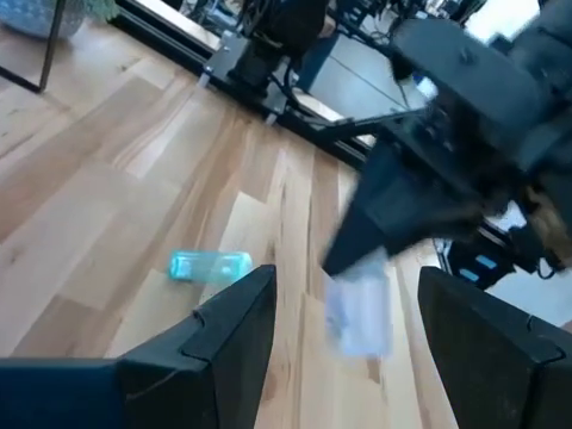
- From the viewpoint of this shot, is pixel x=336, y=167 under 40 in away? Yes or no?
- yes
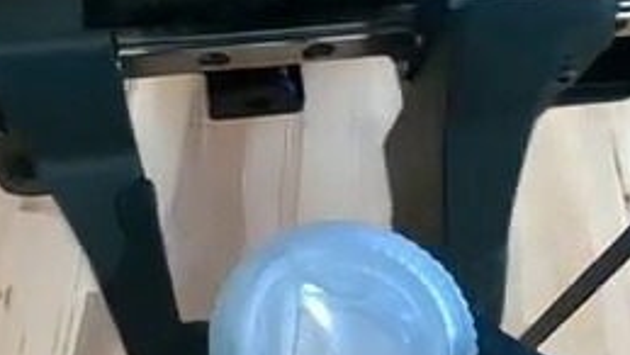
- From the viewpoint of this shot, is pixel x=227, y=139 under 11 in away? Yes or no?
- no
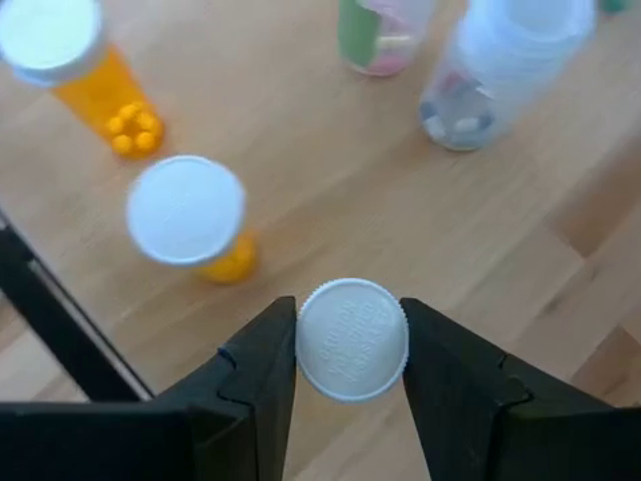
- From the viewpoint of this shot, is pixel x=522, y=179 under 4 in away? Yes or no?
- no
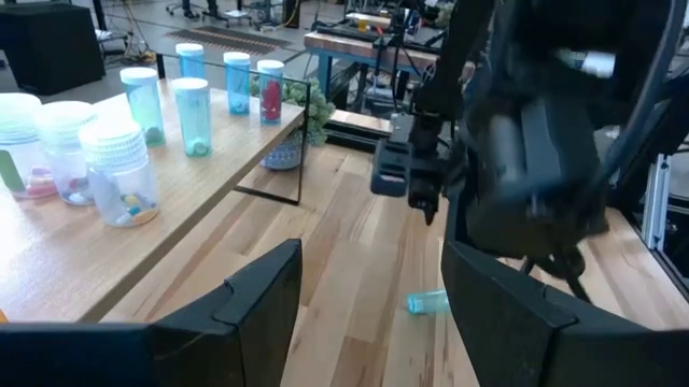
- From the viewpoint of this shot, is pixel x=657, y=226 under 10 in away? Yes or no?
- no
